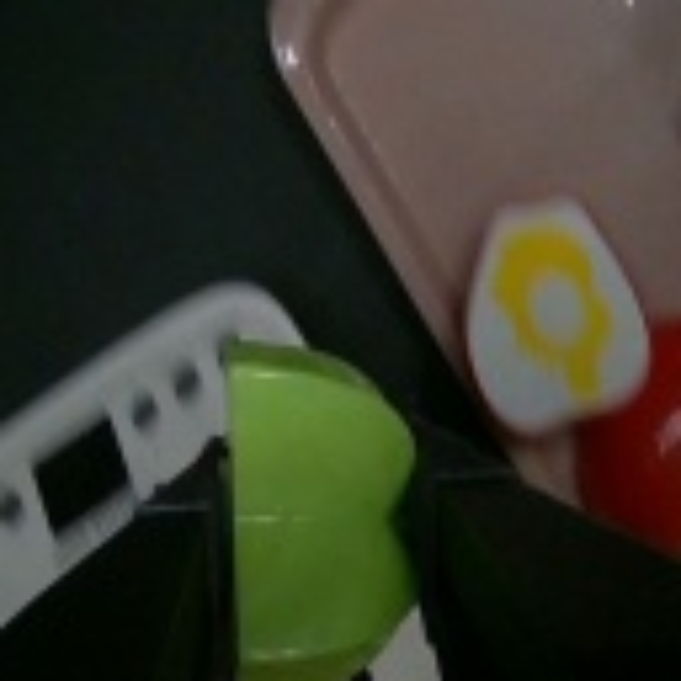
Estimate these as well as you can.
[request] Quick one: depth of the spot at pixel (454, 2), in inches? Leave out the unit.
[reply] 10.7
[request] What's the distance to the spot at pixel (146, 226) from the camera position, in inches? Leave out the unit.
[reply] 11.0
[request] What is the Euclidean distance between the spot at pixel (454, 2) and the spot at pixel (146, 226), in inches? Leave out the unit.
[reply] 4.5
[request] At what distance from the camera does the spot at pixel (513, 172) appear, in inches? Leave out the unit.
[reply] 10.9
